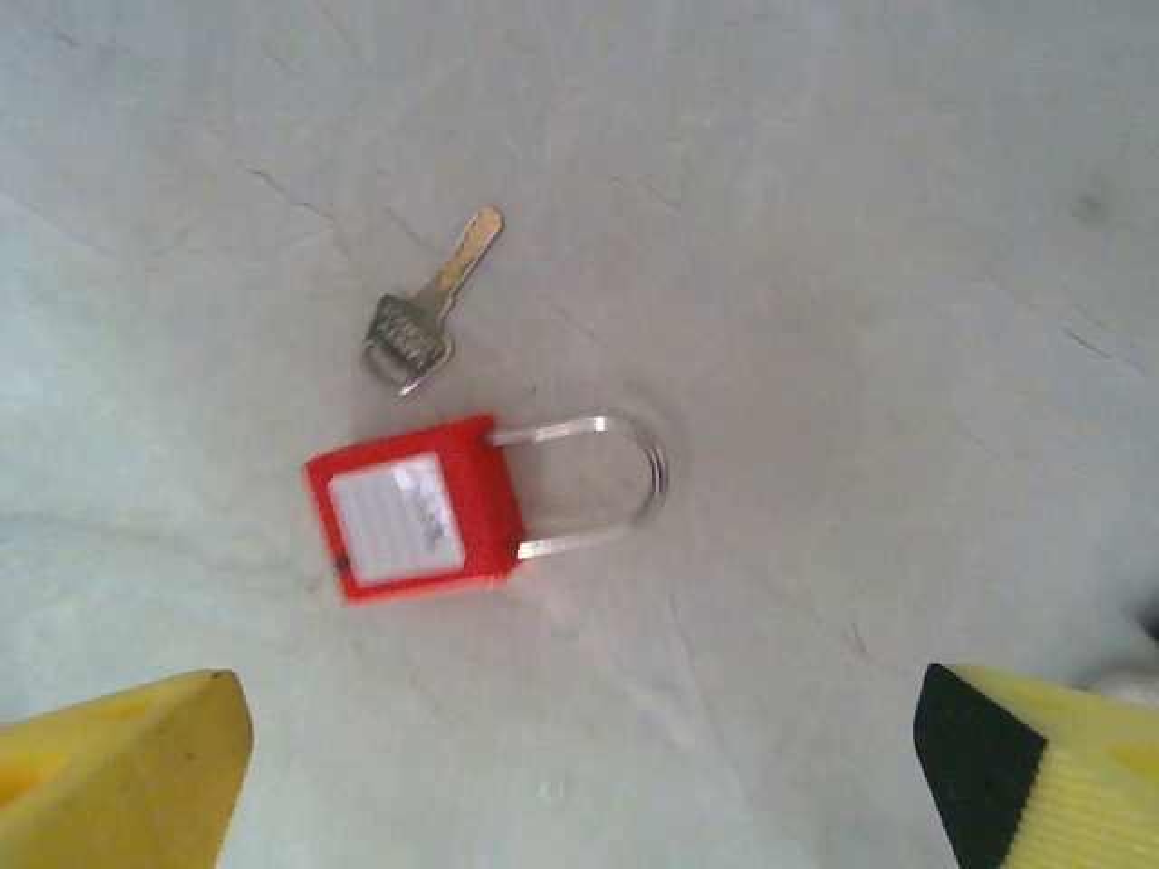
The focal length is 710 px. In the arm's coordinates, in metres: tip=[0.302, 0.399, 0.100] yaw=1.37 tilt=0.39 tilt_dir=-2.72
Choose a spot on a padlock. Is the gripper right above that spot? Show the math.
Padlock: at (419, 518)
Going straight down, the gripper lands at: (662, 534)
Gap right in the picture ≈ -0.054 m
Gap up in the picture ≈ 0.006 m
Picture right, in the arm's axes = (cos(yaw), sin(yaw)) = (cos(1.37), sin(1.37)) = (0.199, 0.980)
Picture up, in the arm's axes = (-sin(yaw), cos(yaw)) = (-0.980, 0.199)
Move = gap right * picture right + gap up * picture up = -0.054 * (0.199, 0.980) + 0.006 * (-0.980, 0.199) = (-0.017, -0.052) m
Goal = tip + move = (0.302, 0.399) + (-0.017, -0.052) = (0.285, 0.347) m
Length of the move = sqrt((-0.017)^2 + (-0.052)^2) = 0.055 m
Lined up (within 0.02 m)? 0.055 >= 0.02, so no
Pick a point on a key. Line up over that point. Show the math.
Key: at (431, 314)
Going straight down, the gripper lands at: (662, 534)
Gap right in the picture ≈ -0.057 m
Gap up in the picture ≈ 0.055 m
Picture right, in the arm's axes = (cos(yaw), sin(yaw)) = (cos(1.37), sin(1.37)) = (0.199, 0.980)
Picture up, in the arm's axes = (-sin(yaw), cos(yaw)) = (-0.980, 0.199)
Move = gap right * picture right + gap up * picture up = -0.057 * (0.199, 0.980) + 0.055 * (-0.980, 0.199) = (-0.065, -0.045) m
Goal = tip + move = (0.302, 0.399) + (-0.065, -0.045) = (0.237, 0.354) m
Length of the move = sqrt((-0.065)^2 + (-0.045)^2) = 0.079 m
Lined up already (within 0.02 m)? 0.079 >= 0.02, so no
